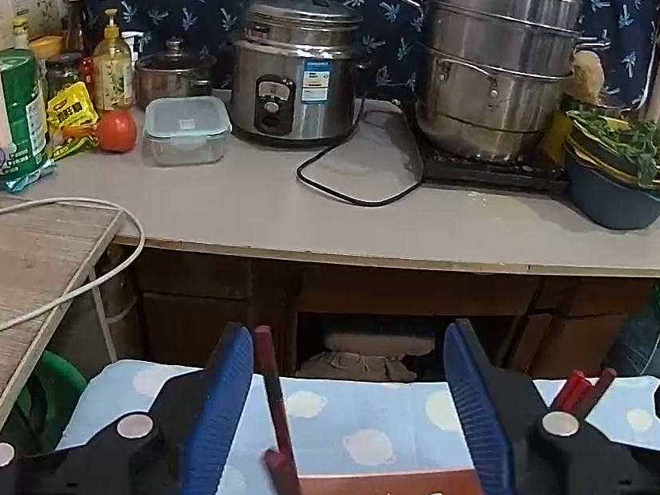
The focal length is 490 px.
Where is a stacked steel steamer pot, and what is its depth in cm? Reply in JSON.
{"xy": [492, 62], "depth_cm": 73.0}
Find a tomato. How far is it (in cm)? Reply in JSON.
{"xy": [117, 130], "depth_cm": 78.4}
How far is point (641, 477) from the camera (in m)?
0.060
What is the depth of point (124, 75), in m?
0.904
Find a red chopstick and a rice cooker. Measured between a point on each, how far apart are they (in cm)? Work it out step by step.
Red chopstick: pixel (284, 443), depth ≈ 22.5 cm
Rice cooker: pixel (294, 78), depth ≈ 81.0 cm
Difference in the image plane ≈ 33.9 cm
Depth difference = 81.0 - 22.5 = 58.5 cm
Total distance = √(difference in the image plane² + depth difference²) = √(33.9² + 58.5²) = 67.6 cm
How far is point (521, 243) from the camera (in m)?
0.690
